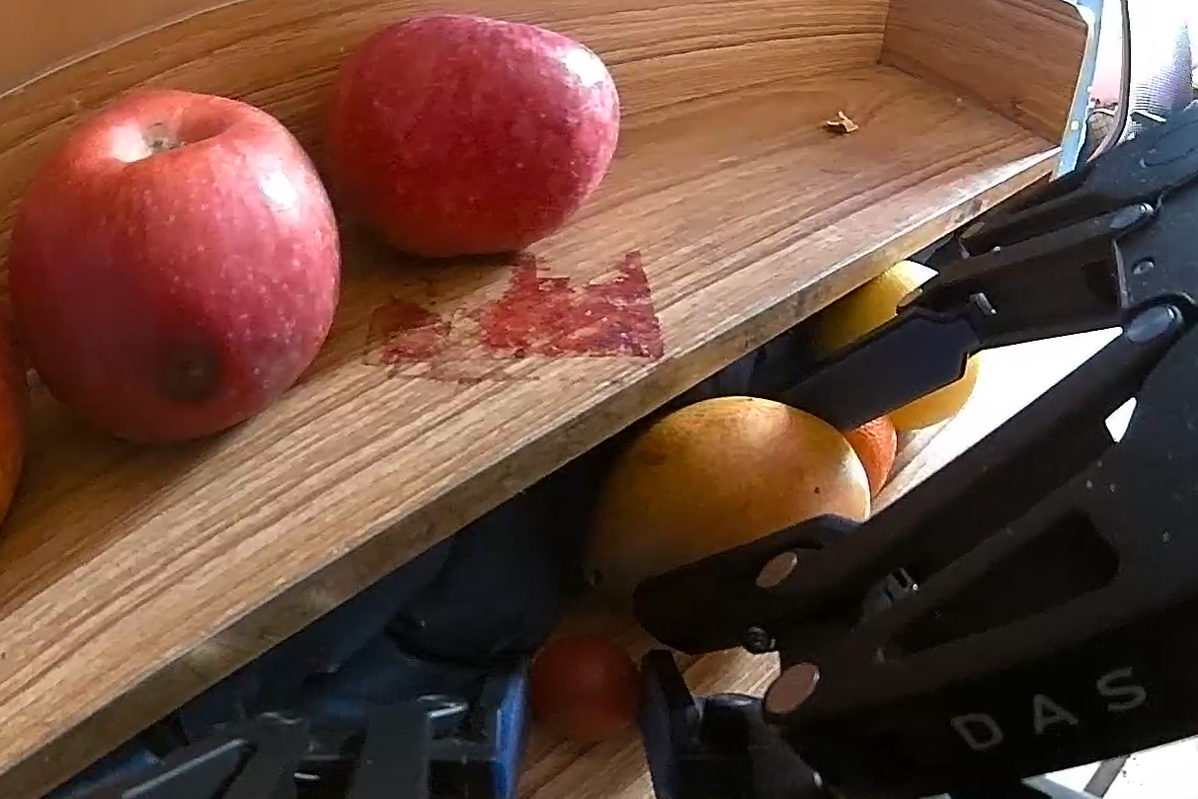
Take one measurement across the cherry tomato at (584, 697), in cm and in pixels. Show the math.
Actual size ≈ 2.4 cm
Endpoints: (584, 634), (584, 741)
Size in pixels = 741 - 634 = 107 px
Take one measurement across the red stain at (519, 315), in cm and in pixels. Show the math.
Actual size ≈ 6.2 cm
Endpoints: (369, 334), (651, 299)
Size in pixels = √((651 - 369)² + (334 - 299)²) = 284 px
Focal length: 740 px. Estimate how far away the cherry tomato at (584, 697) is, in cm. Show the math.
Distance from the camera = focal length · actual size / size in pixels = 740 · 2.4 / 107 = 16.6 cm
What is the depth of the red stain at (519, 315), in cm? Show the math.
Distance from the camera = focal length · actual size / size in pixels = 740 · 6.2 / 284 = 16.2 cm
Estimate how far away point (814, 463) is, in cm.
15.4
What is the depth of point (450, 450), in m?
0.128
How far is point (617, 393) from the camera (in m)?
0.140
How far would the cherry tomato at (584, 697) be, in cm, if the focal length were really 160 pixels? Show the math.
Distance from the camera = focal length · actual size / size in pixels = 160 · 2.4 / 107 = 3.6 cm
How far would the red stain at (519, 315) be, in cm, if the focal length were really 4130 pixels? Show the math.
Distance from the camera = focal length · actual size / size in pixels = 4130 · 6.2 / 284 = 90.2 cm
